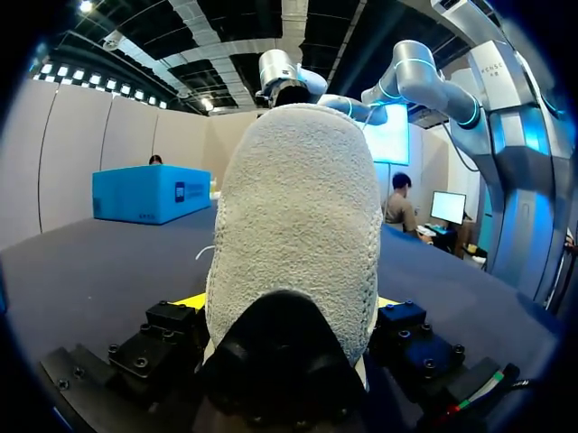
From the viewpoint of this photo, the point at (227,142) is 2.45 m away.
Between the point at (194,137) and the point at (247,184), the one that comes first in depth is the point at (247,184).
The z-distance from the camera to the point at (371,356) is 0.07 m.
